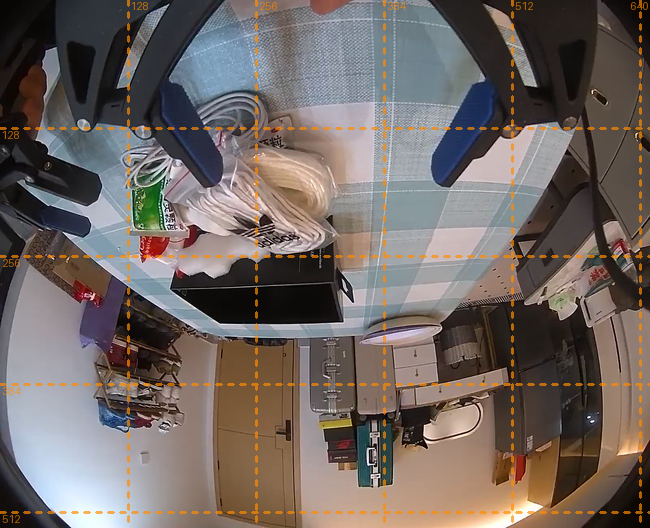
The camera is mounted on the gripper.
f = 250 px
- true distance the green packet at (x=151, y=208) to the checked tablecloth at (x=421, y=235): 0.287 metres
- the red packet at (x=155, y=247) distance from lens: 0.215 metres
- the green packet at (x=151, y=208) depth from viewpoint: 0.180 metres
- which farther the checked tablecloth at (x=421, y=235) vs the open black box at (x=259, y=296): the open black box
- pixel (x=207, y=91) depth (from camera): 0.131 metres
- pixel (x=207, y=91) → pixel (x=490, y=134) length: 0.171 metres
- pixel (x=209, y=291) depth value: 0.305 metres
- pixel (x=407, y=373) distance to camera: 1.724 metres
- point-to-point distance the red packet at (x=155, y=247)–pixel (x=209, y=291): 0.107 metres
